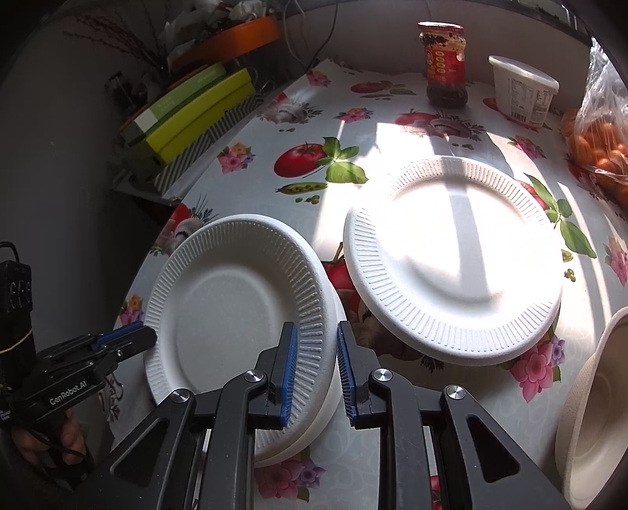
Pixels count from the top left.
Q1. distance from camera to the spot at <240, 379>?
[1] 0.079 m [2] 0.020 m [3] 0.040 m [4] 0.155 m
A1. [1]

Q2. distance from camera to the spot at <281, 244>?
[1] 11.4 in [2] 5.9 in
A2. [2]

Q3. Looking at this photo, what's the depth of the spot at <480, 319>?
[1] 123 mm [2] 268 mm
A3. [1]

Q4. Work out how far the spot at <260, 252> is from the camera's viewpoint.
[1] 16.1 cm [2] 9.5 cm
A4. [1]

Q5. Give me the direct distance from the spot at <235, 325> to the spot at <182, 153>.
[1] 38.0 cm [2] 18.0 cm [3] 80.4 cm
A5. [1]

